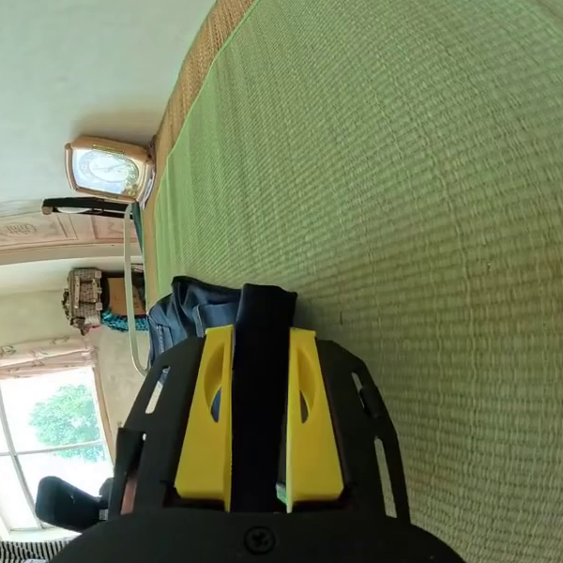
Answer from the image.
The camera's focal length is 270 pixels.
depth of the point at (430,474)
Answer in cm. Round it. 15
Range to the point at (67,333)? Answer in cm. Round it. 303
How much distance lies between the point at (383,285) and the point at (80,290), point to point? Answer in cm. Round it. 327
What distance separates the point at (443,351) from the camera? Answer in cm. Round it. 16
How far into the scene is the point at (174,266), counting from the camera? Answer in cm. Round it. 82
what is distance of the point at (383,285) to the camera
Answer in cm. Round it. 20
